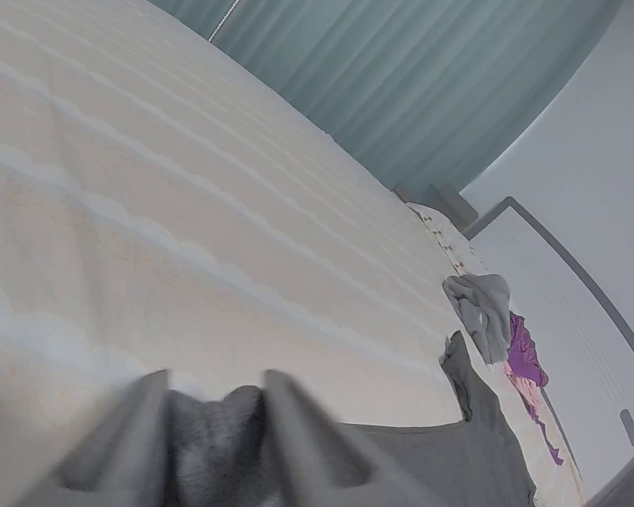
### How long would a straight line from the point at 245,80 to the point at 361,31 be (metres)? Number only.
0.795

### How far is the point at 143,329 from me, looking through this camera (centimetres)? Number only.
11.2

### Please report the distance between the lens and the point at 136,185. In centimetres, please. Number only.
15.9

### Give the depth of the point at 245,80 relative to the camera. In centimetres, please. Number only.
72.2

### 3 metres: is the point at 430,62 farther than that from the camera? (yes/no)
no

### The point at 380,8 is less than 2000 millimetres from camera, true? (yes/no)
yes

